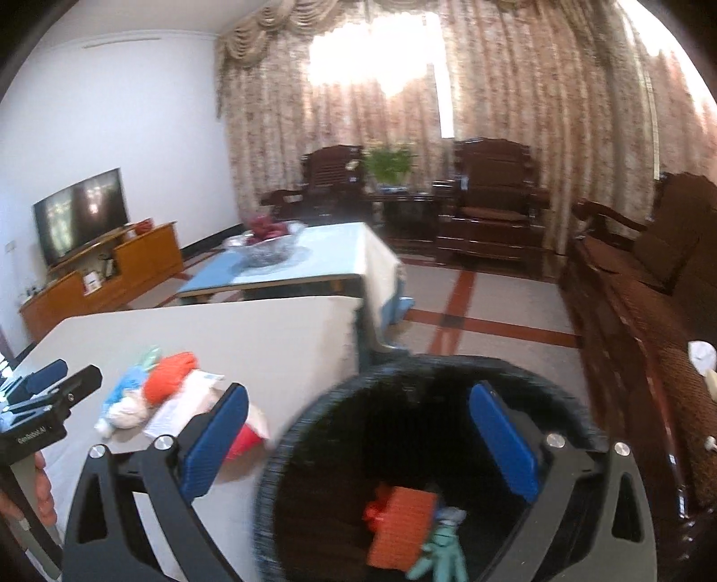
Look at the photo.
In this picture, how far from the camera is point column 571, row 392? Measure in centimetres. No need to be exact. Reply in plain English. Point column 571, row 392 sits 79 centimetres from the camera.
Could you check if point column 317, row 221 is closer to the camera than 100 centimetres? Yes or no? No
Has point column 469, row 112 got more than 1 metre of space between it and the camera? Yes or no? Yes
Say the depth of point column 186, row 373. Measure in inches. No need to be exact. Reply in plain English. The z-distance from the camera to point column 186, row 373 is 13 inches.
